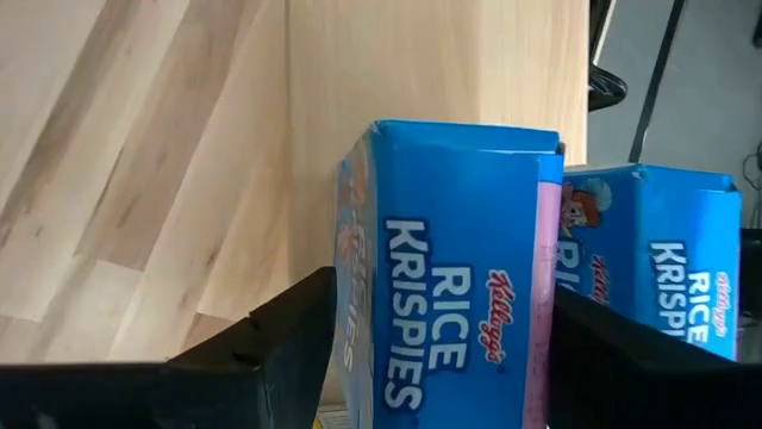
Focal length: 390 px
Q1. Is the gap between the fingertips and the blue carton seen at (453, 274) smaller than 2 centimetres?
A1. no

